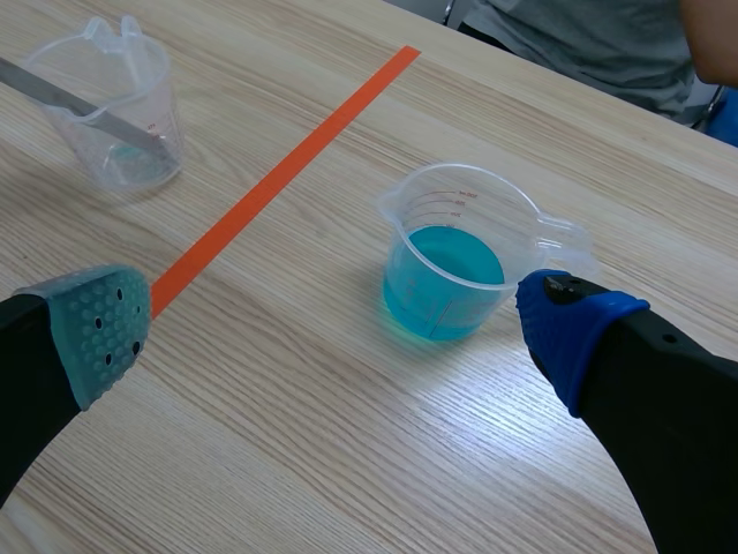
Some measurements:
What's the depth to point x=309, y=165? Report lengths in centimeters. Around 38.4cm.
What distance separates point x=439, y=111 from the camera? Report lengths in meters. Somewhere near 0.437m.
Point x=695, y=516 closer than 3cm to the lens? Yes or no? No
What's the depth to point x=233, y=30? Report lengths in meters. Looks like 0.474m.
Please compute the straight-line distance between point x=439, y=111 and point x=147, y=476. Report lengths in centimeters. Straight line: 38.0cm.
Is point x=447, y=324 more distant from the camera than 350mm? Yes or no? No
